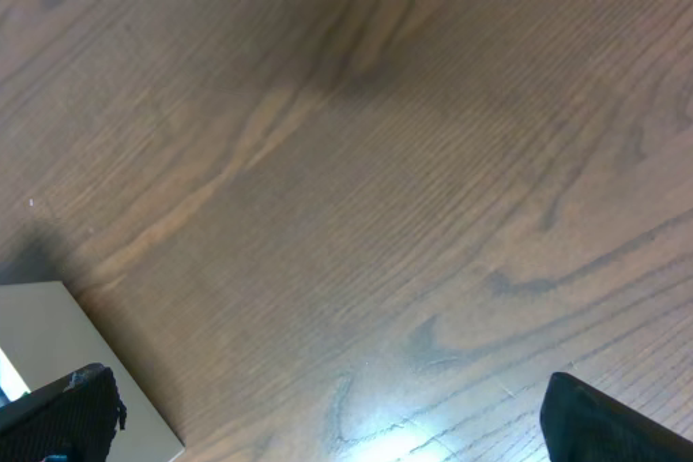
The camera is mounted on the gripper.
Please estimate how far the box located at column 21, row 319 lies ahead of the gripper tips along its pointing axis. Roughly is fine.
About 20 cm, forward only.
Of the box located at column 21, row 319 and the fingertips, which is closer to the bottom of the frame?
The fingertips are nearer the bottom of the frame than the box located at column 21, row 319.
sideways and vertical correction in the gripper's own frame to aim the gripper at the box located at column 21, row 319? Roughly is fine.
Go 23 cm to the left and 12 cm down.
